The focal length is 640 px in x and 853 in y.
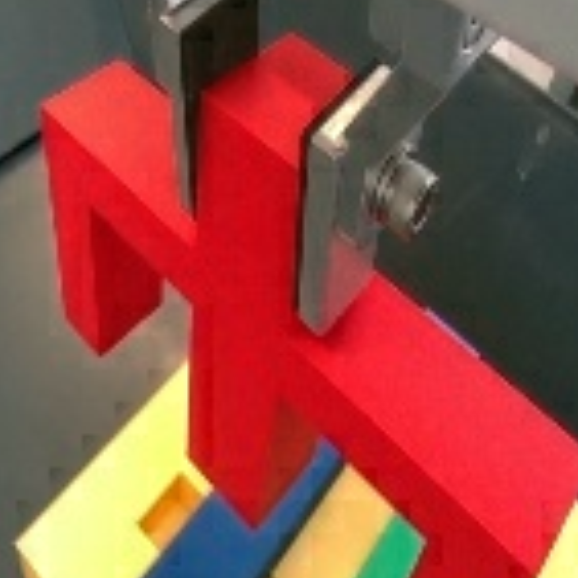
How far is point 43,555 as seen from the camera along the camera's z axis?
0.963ft

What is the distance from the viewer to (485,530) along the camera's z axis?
0.12m

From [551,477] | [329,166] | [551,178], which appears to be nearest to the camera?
[329,166]

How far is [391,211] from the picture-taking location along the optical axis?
0.12 meters

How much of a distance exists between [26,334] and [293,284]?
0.34 m

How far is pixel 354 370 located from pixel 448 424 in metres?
0.02

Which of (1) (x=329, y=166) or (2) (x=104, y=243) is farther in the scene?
(2) (x=104, y=243)

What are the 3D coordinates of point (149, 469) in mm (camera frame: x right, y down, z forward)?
(-74, 72, 329)

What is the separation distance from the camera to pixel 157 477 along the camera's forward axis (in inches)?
12.90

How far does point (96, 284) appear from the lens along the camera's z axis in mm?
200

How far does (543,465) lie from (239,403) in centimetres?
7.3

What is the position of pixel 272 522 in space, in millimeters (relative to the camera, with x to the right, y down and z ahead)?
(-8, 83, 298)

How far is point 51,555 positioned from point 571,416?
1.119ft

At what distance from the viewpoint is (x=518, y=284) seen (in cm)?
44.2

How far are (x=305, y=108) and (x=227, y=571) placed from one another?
194 millimetres

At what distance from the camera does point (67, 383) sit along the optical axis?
40.8 centimetres

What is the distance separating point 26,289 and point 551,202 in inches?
13.78

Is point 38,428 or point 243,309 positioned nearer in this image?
point 243,309

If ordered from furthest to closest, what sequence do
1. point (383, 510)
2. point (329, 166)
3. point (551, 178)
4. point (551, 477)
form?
point (551, 178) > point (383, 510) > point (551, 477) > point (329, 166)

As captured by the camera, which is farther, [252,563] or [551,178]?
[551,178]

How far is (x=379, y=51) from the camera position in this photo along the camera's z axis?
1.499 feet

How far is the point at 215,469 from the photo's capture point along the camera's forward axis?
19.0cm

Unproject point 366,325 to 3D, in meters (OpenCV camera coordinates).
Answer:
(0.018, 0.007, 0.149)
